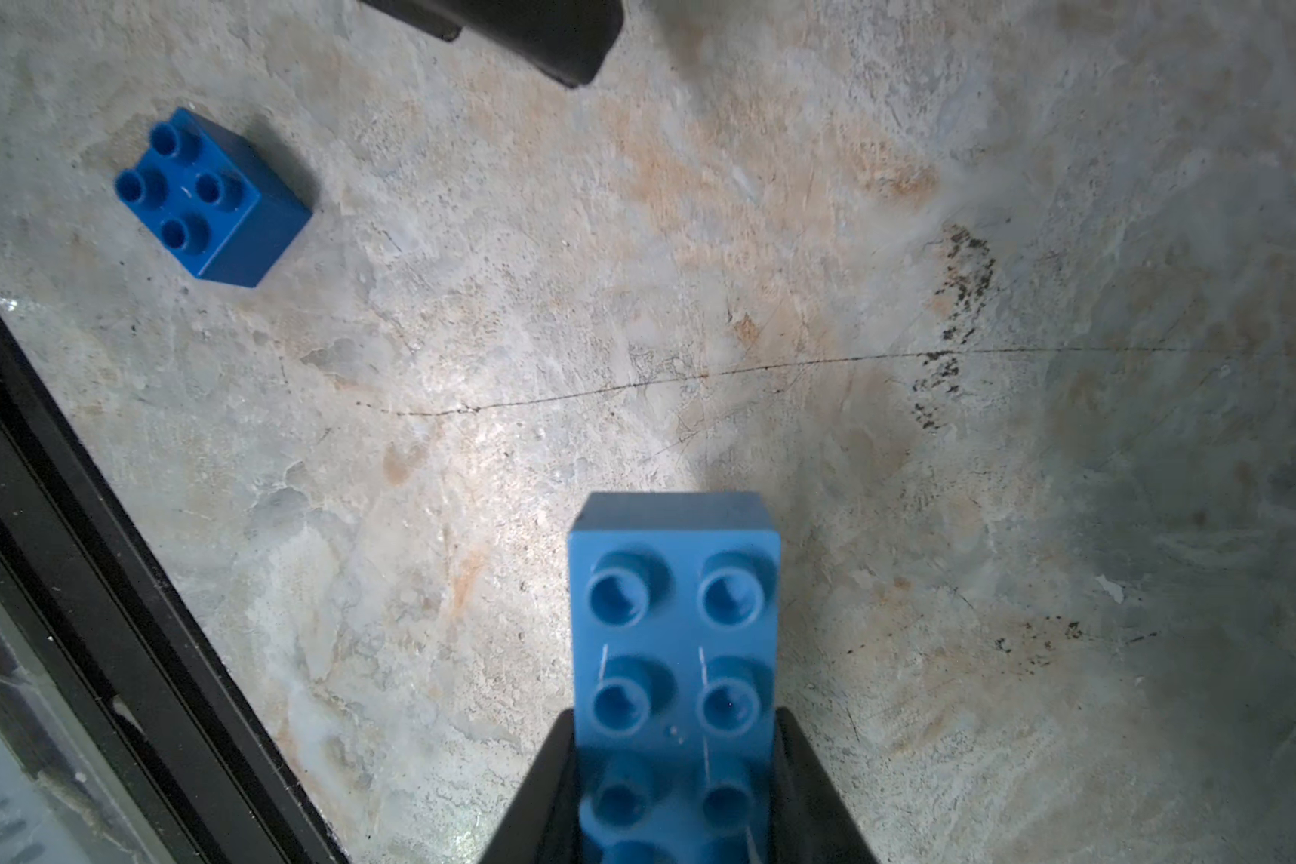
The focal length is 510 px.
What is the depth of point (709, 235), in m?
0.157
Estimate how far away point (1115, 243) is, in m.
0.151
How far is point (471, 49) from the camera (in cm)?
15.3
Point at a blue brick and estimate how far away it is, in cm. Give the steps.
Location: (204, 193)
Edges: (164, 246), (256, 154)
Apparent size = √((256 − 164)² + (246 − 154)²) = 130 px
Real size ≈ 3.6 cm
Depth = focal length × real size ÷ apparent size = 510 × 3.6 ÷ 130 = 14.1 cm
